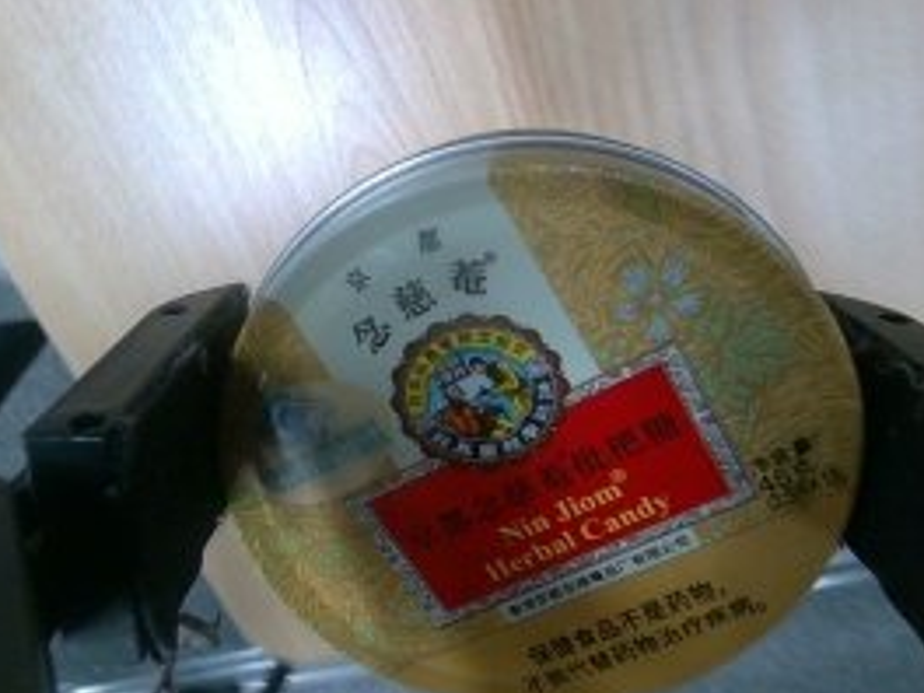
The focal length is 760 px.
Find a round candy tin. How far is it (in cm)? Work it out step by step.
Location: (544, 414)
Endpoints: (232, 421), (855, 421)
Size in pixels = 855 - 232 = 623 px
Actual size ≈ 6.6 cm
Distance = focal length × actual size / size in pixels = 760 × 6.6 / 623 = 8.1 cm
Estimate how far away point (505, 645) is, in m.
0.087
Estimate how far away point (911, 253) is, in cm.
23.9
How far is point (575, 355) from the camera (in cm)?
7.7
